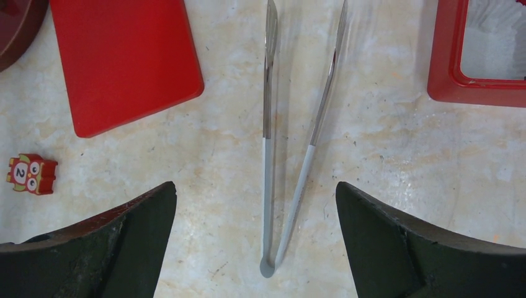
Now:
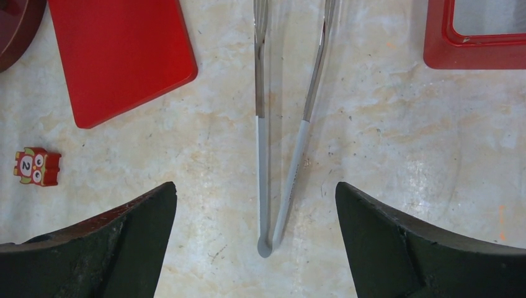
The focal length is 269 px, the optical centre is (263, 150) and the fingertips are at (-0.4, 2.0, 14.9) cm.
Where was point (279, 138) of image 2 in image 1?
[284, 159]
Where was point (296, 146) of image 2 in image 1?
[303, 168]
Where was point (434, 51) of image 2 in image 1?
[439, 86]
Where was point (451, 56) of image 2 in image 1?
[455, 92]
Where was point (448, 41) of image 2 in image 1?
[454, 81]
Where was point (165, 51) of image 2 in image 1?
[171, 65]
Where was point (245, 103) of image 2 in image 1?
[252, 123]
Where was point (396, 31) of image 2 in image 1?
[402, 62]
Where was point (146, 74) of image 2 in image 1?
[151, 87]
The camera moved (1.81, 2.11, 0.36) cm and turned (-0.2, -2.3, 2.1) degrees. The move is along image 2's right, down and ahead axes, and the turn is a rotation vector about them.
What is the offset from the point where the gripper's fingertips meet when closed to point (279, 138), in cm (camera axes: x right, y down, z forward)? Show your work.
Same point in image 1: (284, 159)
Lens distortion: small
With the camera's turn undone = (284, 159) rotated by (0.2, 2.3, -2.1) degrees = (295, 157)
Shift in y = 157 - 138 = 19 px
Pixels from centre = 157 - 150 = 7 px
Depth = (focal length * move down - pixels from centre * move ahead) / shift = (269 * 2.11 - 7 * 0.36) / 19 = (567.59 - 2.52) / 19 = 565.07 / 19 = 29.7 cm
Right of the camera = (x - centre x) * depth / focal length = (279 - 263) * 29.7 / 269 = 1.8 cm
Down from the camera = (y - centre y) * depth / focal length = (138 - 150) * 29.7 / 269 = -1.3 cm
From the fingertips = (right, down, depth) - fingertips = (1.8, -1.3, 29.7) - (-0.4, 2.0, 14.9) = (2.2, -3.3, 14.8) cm
Between the fingers? no
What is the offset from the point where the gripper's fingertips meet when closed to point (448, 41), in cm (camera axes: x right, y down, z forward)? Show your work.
Same point in image 1: (454, 81)
Lens distortion: small
With the camera's turn undone = (454, 81) rotated by (0.2, 2.3, -2.1) degrees = (468, 71)
Shift in y = 71 - 41 = 30 px
Pixels from centre = 71 - 150 = -79 px
Depth = (focal length * move down - pixels from centre * move ahead) / shift = (269 * 2.11 - (-79) * 0.36) / 30 = (567.59 - (-28.44)) / 30 = 596.03 / 30 = 19.9 cm
Right of the camera ≈ 13.9 cm
Down from the camera ≈ -8.2 cm
From the fingertips = (right, down, depth) - fingertips = (13.9, -8.2, 19.9) - (-0.4, 2.0, 14.9) = (14.3, -10.2, 5.0) cm
Between the fingers? no
